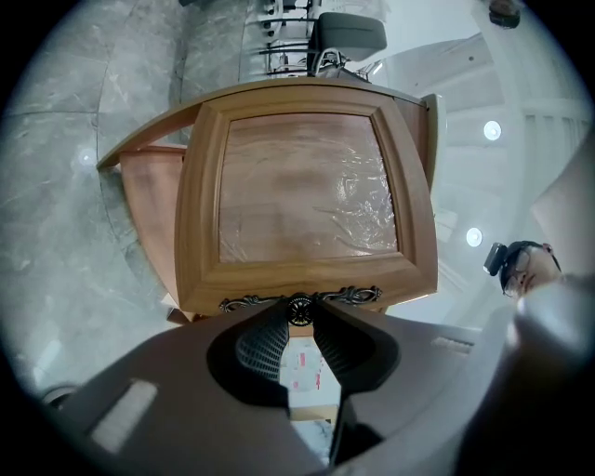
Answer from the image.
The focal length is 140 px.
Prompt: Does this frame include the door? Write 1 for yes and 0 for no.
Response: 1

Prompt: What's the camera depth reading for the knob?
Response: 9.7 centimetres

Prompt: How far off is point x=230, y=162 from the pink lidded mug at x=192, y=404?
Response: There isn't a pink lidded mug in this view.

